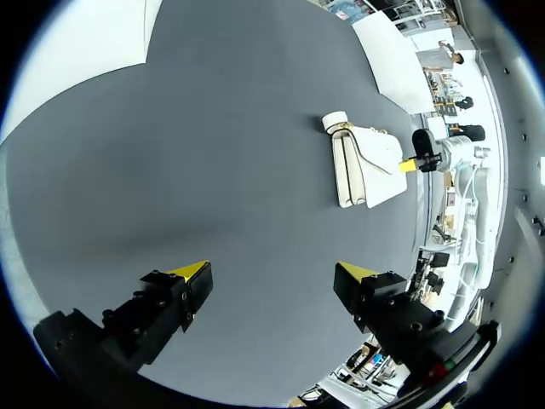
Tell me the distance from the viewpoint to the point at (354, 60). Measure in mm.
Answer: ~350mm
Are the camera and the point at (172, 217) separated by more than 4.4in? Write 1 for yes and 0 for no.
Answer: 1
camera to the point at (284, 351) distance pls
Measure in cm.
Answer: ~29.3cm
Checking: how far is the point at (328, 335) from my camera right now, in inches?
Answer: ~14.4in
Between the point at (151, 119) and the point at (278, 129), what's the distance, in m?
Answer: ~0.171m
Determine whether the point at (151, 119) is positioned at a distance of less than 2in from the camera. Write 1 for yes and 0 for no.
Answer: 0
